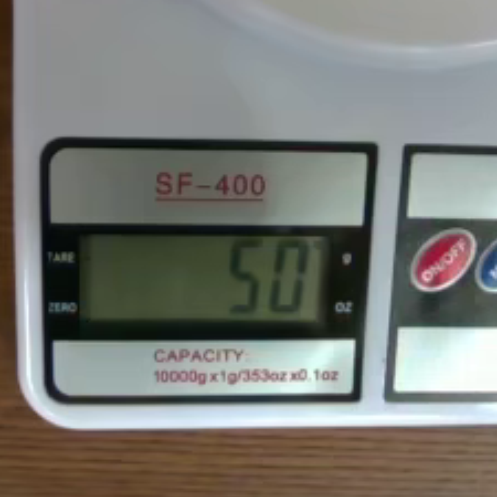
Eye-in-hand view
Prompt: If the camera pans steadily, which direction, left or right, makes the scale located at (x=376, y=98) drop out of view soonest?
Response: Left.

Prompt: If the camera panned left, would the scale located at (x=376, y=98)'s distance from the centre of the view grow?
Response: Yes.

